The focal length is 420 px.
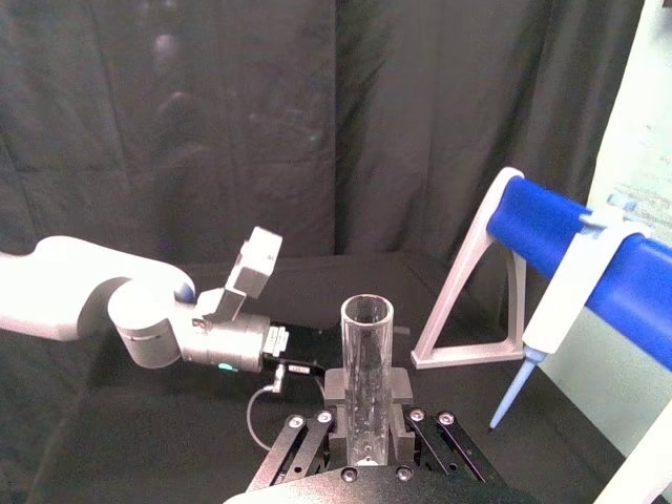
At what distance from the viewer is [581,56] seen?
68.9 cm

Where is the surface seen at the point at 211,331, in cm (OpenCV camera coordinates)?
(-11.9, 7.6, 39.9)

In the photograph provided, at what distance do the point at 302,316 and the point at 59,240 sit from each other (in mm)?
355

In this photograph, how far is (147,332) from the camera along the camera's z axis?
384mm

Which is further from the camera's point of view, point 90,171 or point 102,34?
point 90,171

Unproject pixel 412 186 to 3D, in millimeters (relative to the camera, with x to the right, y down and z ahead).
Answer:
(152, -132, 816)

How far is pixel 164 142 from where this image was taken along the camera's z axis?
707 millimetres

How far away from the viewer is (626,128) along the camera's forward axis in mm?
721

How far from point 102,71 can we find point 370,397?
27.86 inches

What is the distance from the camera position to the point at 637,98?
0.699 m

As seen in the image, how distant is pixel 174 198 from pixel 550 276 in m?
0.633

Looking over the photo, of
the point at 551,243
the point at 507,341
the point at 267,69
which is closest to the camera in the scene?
the point at 551,243

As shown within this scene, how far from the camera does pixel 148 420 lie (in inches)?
18.23

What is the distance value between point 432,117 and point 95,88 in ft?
1.868

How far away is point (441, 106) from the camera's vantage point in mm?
744

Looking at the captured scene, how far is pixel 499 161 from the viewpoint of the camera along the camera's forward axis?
0.797 metres

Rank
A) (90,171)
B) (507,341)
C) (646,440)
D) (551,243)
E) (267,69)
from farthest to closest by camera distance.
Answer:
(90,171) → (267,69) → (507,341) → (551,243) → (646,440)

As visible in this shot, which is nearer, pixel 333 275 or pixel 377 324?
pixel 377 324

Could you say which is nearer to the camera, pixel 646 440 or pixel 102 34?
pixel 646 440

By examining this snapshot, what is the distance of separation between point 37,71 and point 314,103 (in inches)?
17.10

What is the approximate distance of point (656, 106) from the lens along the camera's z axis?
669 millimetres

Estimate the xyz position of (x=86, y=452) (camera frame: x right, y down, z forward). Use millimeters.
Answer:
(-257, 206, 423)

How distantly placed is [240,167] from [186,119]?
0.391 feet
